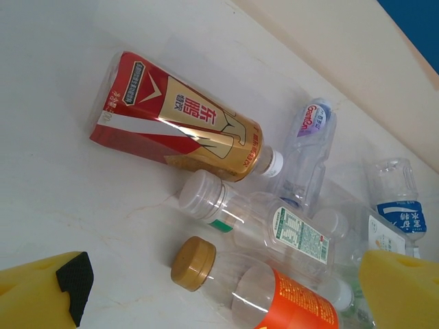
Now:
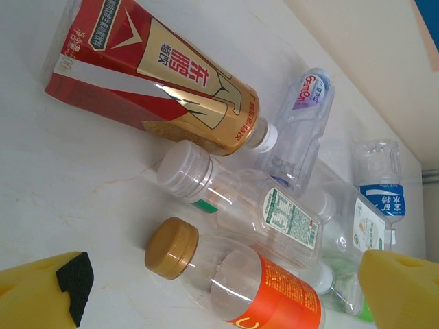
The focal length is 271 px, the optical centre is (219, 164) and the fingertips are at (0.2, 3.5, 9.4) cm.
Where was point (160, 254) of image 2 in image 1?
[183, 268]
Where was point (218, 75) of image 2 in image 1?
[224, 114]
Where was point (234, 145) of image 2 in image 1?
[243, 171]
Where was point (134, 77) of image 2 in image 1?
[157, 122]
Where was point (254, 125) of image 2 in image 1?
[259, 152]
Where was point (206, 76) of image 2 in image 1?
[214, 116]
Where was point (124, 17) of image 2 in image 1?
[148, 78]
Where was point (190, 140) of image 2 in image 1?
[205, 169]
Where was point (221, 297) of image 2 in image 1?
[240, 308]
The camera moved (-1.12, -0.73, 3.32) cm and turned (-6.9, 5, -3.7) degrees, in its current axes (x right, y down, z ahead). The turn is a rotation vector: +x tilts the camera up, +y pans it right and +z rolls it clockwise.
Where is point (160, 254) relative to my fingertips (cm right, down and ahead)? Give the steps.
Same point in image 1: (183, 268)
Lens distortion: small
With the camera's turn undone = (183, 268) rotated by (6.9, -5, 3.7) degrees = (155, 230)
Shift in y = 230 - 254 = -24 px
Pixels from centre = 230 - 164 = 66 px
Depth = (focal length · move down - pixels from centre · move ahead) / shift = (271 · (-0.73) - 66 · 3.32) / (-24) = (-197.83 - 219.12) / (-24) = -416.95 / (-24) = 17.4 cm
Right of the camera = (x - centre x) · depth / focal length = (160 - 219) · 17.4 / 271 = -3.8 cm
Down from the camera = (y - centre y) · depth / focal length = (254 - 164) · 17.4 / 271 = 5.8 cm
Offset = (right, down, depth) - fingertips = (-3.8, 5.8, 17.4) - (0.2, 3.5, 9.4) = (-4.0, 2.3, 8.0) cm
If I closed now, would that point be between the fingertips? no
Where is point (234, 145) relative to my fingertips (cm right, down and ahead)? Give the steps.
Same point in image 1: (243, 171)
Lens distortion: small
With the camera's turn undone = (243, 171) rotated by (6.9, -5, 3.7) degrees = (220, 139)
Shift in x = 220 - 234 = -14 px
Pixels from centre = 220 - 219 = 1 px
Depth = (focal length · move right - pixels from centre · move ahead) / shift = (271 · (-1.12) - 1 · 3.32) / (-14) = (-303.52 - 3.32) / (-14) = -306.84 / (-14) = 21.9 cm
Right of the camera = (x - centre x) · depth / focal length = (234 - 219) · 21.9 / 271 = 1.2 cm
Down from the camera = (y - centre y) · depth / focal length = (145 - 164) · 21.9 / 271 = -1.5 cm
Offset = (right, down, depth) - fingertips = (1.2, -1.5, 21.9) - (0.2, 3.5, 9.4) = (1.0, -5.0, 12.5) cm
If I closed now, would that point be between the fingertips? no
